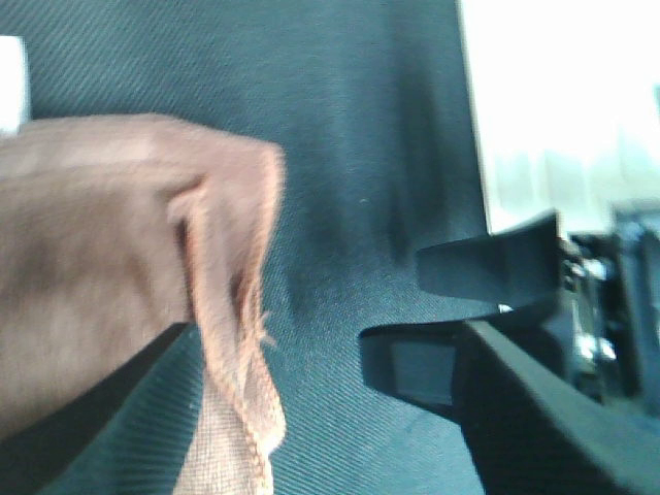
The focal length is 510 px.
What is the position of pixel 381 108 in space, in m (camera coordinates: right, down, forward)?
(0.030, -0.066, 0.287)

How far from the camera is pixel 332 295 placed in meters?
0.249

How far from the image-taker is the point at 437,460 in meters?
0.306

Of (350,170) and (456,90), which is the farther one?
(456,90)

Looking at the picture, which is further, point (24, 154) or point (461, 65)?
point (461, 65)

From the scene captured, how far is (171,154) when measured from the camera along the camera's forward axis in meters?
0.187

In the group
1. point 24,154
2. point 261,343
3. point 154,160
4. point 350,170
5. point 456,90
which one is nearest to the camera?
point 24,154

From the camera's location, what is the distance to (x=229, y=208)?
204 millimetres

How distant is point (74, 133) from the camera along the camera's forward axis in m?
0.164

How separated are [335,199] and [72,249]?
0.421 feet

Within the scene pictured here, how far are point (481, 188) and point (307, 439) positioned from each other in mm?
222

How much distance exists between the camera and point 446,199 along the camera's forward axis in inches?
13.13

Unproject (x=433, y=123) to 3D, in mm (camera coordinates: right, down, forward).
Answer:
(68, -65, 327)

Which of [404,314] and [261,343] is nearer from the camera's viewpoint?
[261,343]

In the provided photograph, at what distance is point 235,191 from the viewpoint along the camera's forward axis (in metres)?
0.207

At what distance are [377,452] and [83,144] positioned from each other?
0.205 meters

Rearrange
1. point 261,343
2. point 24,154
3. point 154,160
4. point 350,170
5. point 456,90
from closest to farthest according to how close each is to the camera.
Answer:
point 24,154 < point 154,160 < point 261,343 < point 350,170 < point 456,90

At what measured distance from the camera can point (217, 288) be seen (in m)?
0.196

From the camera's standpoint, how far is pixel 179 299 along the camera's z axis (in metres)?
0.184

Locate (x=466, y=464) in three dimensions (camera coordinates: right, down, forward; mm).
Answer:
(89, 154, 330)

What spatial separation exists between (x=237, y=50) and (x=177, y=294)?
0.105 m

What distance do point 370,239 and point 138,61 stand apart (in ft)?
0.475

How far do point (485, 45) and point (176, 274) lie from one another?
283 millimetres
